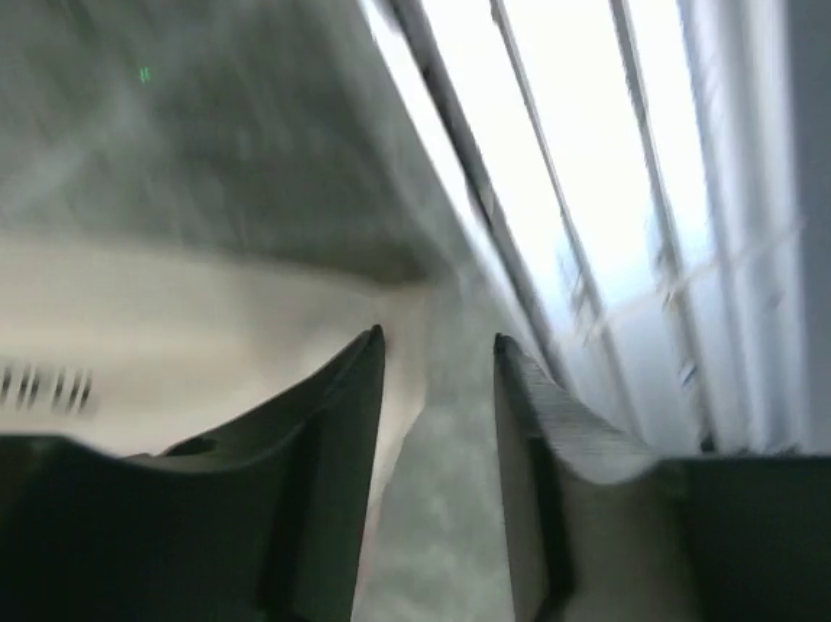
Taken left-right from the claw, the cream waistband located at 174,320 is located 7 centimeters to the left.
